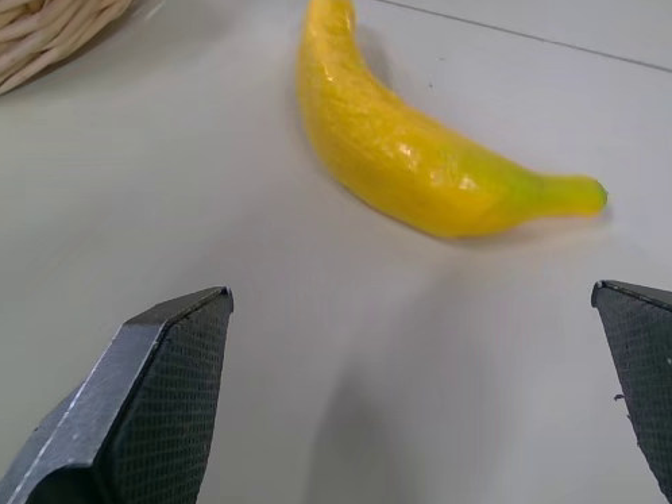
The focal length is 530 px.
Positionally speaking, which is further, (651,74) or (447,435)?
(651,74)

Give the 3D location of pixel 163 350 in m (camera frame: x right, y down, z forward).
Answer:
(-0.022, 0.013, 0.070)

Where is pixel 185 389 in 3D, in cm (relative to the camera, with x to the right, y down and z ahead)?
(-2.1, 2.0, 7.6)

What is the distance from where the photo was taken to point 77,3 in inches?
8.65

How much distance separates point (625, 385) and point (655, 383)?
0.01 meters

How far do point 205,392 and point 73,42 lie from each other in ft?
0.64

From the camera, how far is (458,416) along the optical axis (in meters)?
0.13

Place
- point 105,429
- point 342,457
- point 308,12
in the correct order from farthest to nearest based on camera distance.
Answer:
point 308,12, point 342,457, point 105,429

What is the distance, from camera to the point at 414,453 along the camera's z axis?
0.410ft

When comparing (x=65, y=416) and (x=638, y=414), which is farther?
(x=638, y=414)

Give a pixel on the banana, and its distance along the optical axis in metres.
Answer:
(412, 145), 0.160 metres

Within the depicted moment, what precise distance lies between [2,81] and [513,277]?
0.658 ft

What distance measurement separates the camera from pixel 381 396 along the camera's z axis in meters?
0.13

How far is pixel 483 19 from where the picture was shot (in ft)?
0.86

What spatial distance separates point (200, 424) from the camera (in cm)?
8.3

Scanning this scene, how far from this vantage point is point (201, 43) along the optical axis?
0.24m

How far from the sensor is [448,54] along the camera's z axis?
0.24m
